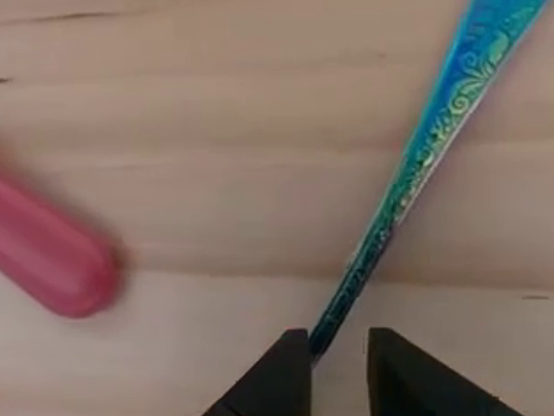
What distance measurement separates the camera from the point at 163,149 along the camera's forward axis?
0.126 meters

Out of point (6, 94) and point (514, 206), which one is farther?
point (6, 94)

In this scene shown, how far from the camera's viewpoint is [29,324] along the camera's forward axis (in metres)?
0.134

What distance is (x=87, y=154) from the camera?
13.0cm

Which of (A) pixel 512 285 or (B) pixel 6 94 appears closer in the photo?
(A) pixel 512 285

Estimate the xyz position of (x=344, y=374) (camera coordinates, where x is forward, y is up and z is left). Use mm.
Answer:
(117, -35, -14)

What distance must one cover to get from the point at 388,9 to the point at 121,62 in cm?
5.8

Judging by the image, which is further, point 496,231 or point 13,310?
point 13,310

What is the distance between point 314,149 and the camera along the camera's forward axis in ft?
0.388

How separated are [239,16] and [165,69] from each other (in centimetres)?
1.9

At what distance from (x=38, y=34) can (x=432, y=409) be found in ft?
0.379

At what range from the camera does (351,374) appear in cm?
11.7

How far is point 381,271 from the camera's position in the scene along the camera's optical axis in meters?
0.115

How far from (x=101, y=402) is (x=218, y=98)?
7.4 cm

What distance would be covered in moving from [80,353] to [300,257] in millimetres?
56

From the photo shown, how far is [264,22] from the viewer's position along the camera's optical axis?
0.395ft

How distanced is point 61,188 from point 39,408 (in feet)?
0.171

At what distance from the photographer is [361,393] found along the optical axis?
11.6cm

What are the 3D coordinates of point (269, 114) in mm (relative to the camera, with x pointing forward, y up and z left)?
(120, 19, 1)

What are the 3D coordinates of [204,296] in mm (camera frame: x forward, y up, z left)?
(124, -19, 16)

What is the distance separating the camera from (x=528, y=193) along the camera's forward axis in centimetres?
10.9
